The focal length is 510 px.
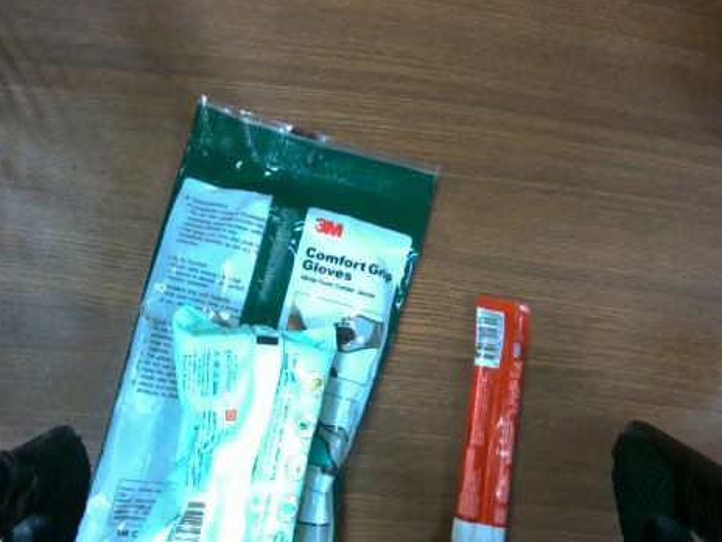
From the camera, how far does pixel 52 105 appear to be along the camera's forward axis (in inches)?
10.88

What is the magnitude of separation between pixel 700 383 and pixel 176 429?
30.5 centimetres

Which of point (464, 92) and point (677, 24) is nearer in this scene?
point (464, 92)

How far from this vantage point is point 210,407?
23.0 cm

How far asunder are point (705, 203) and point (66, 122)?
38.9cm

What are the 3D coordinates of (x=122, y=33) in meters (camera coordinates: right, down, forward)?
(-0.138, -0.136, 0.287)

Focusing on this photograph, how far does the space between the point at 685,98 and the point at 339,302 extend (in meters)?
0.266

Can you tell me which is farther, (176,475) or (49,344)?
(49,344)

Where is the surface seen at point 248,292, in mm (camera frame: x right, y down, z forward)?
(-60, 11, 266)

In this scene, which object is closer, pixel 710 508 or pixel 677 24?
pixel 710 508

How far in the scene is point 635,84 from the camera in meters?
0.329

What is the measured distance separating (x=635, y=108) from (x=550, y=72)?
0.200 ft

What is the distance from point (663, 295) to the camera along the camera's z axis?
31.3 centimetres

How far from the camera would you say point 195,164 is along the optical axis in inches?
10.81

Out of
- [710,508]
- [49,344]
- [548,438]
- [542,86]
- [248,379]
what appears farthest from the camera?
[542,86]

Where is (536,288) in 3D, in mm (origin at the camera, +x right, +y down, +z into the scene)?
(104, 11, 302)

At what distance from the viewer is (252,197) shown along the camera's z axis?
0.895ft

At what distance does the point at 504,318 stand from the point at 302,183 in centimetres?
13.7

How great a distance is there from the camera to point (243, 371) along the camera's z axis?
234 mm

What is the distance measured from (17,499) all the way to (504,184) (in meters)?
0.285

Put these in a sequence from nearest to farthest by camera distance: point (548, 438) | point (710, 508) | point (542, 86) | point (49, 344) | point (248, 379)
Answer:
point (710, 508), point (248, 379), point (49, 344), point (548, 438), point (542, 86)

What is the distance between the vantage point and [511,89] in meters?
0.316

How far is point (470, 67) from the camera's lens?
31.4 centimetres
